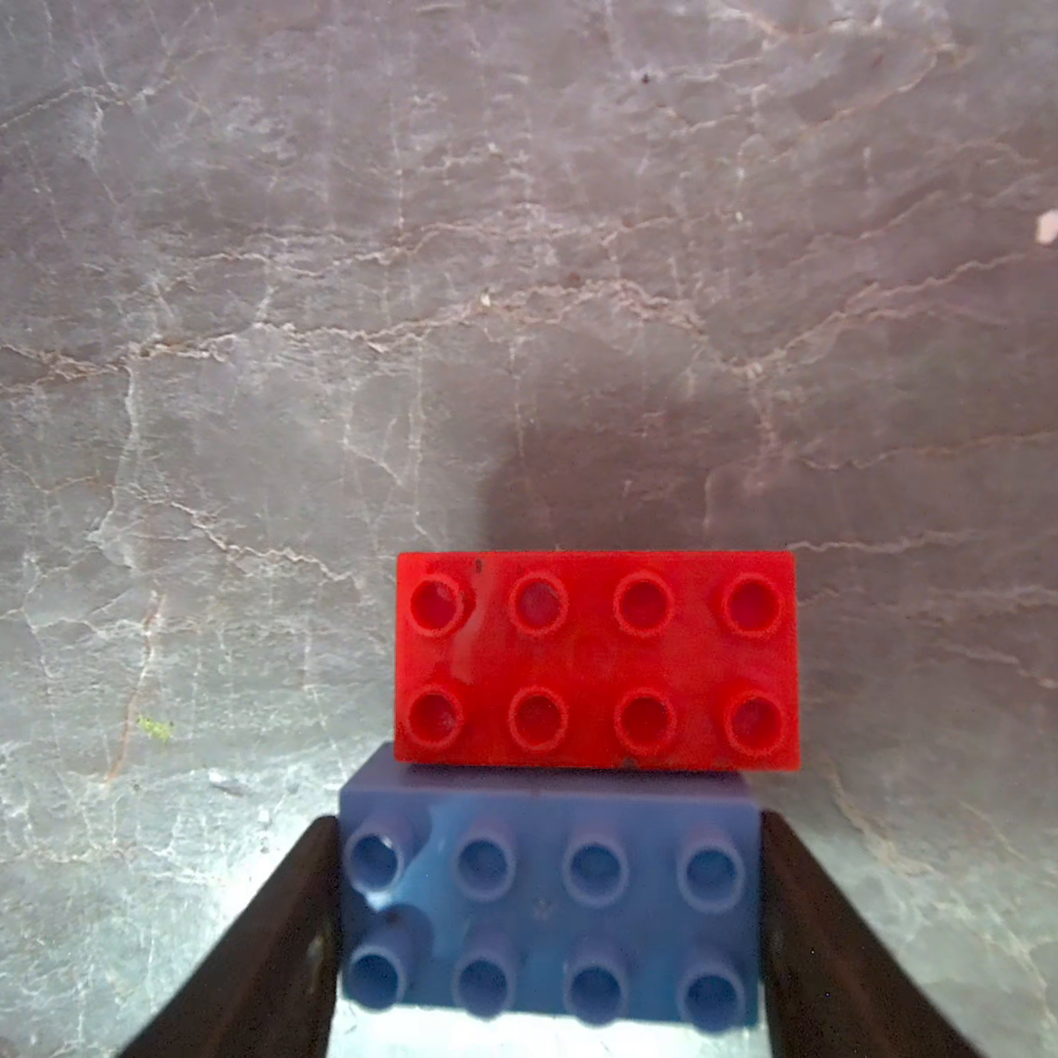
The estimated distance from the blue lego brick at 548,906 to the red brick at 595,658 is 3 cm.
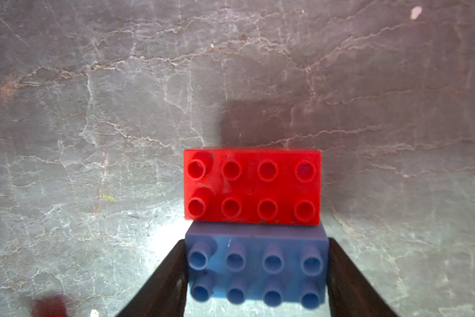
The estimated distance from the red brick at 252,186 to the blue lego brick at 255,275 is 4 cm.
